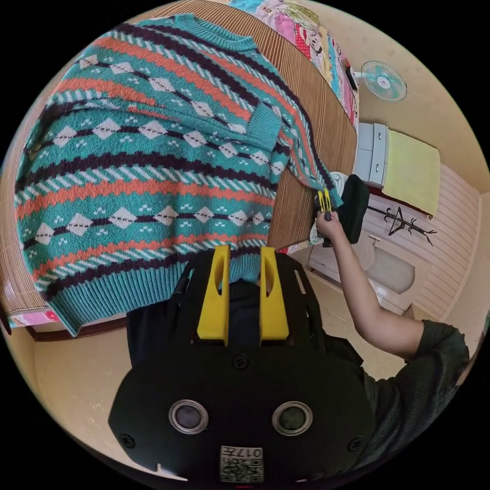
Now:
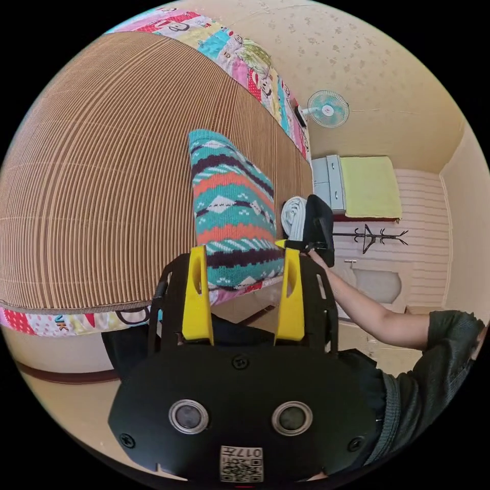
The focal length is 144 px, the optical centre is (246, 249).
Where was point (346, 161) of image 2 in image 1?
[395, 136]
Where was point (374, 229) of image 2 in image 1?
[406, 215]
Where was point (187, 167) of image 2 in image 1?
moved
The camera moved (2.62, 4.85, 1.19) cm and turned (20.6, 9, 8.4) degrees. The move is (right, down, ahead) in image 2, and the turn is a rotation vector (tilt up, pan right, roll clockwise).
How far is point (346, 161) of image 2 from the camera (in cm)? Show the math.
In image 1: (395, 136)
Lens distortion: too large to triangulate
Estimated depth ≈ 163.6 cm
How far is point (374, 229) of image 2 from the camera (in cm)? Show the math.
In image 1: (406, 215)
Lens distortion: too large to triangulate
Estimated depth ≈ 175.6 cm
